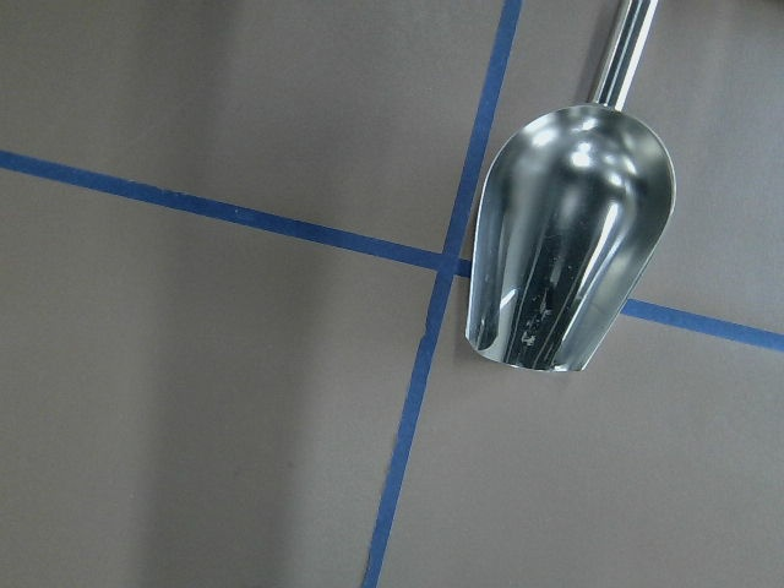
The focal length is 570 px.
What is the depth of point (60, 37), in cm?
31.6
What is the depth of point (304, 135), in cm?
32.3
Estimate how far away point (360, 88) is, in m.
0.321
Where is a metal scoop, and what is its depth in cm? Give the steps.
Location: (578, 195)
Edge pixels: (503, 146), (665, 223)
Apparent span = sqrt((665 - 503)^2 + (223 - 146)^2) = 179 px
Physical span: about 9.2 cm
Depth = focal length * physical span / apparent span = 570 * 9.2 / 179 = 29.3 cm
